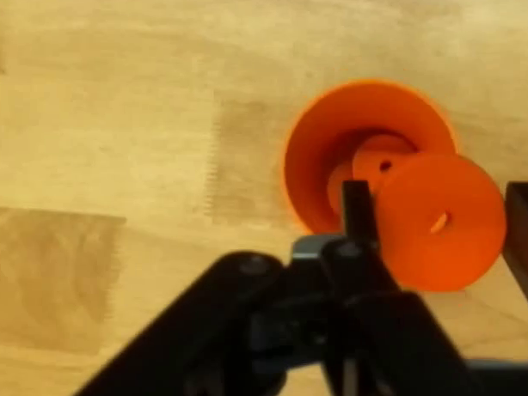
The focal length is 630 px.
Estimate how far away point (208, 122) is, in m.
0.36
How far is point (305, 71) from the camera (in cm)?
36.1
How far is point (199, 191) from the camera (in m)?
0.36
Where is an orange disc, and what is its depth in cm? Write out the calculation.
Position in the image: (437, 200)
Edges: (440, 154), (440, 290)
Size in the image = 290 - 154 = 136 px
Actual size ≈ 3.6 cm
Distance from the camera = focal length * actual size / size in the image = 630 * 3.6 / 136 = 16.7 cm
